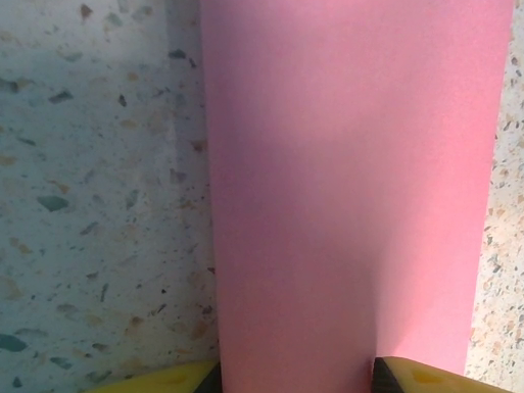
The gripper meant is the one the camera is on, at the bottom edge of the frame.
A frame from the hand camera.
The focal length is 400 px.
Input: Estimate the straight-line distance from the gripper tips to the pink sheet located at column 351, row 94. (Unit: cm)
Output: about 6.4 cm
